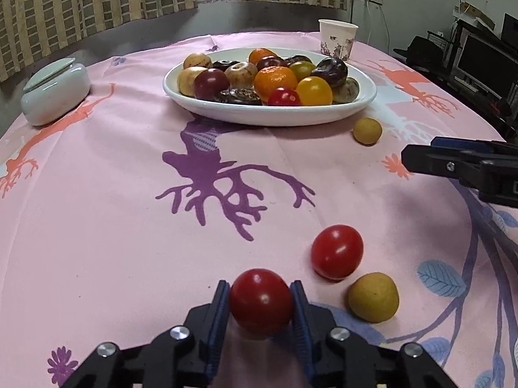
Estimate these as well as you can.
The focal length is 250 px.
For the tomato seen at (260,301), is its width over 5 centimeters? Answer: Nope.
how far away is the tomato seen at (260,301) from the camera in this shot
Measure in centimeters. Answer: 10
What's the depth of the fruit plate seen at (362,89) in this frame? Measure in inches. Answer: 10
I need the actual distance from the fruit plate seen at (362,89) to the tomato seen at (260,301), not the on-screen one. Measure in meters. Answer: 0.28
